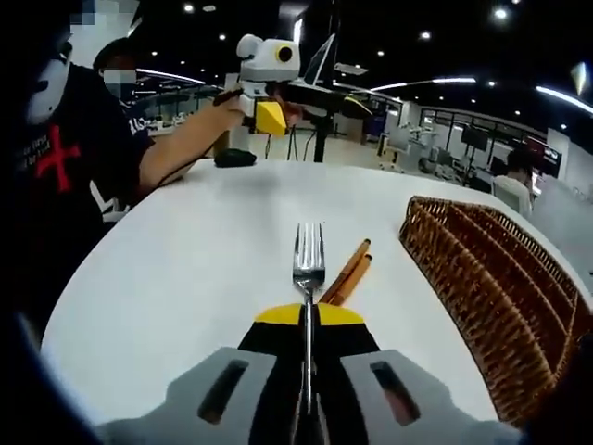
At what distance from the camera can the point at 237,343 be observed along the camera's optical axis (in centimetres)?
9.5

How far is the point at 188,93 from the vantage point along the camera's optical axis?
4.021 meters

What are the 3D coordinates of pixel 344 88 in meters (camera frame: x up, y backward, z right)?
(3.762, -4.815, 1.101)

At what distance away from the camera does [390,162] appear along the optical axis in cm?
404.8

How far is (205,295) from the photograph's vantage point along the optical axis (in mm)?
122

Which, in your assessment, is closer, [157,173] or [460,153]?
[157,173]

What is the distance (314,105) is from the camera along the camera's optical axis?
0.763 feet

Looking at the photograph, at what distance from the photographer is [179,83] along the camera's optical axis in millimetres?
3703

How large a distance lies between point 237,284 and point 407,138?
4762 millimetres

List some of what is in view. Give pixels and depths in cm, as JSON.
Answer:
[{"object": "fork", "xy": [309, 264], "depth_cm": 15.3}]

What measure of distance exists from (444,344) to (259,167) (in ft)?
1.427

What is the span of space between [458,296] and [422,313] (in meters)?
0.034

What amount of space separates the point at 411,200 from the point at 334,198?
0.130 m

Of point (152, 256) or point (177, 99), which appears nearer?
point (152, 256)

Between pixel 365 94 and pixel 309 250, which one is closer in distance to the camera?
pixel 309 250

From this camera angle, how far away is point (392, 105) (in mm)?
4670

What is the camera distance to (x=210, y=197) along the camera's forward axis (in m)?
0.265

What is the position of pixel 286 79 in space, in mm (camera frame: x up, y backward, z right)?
(181, -212, -26)
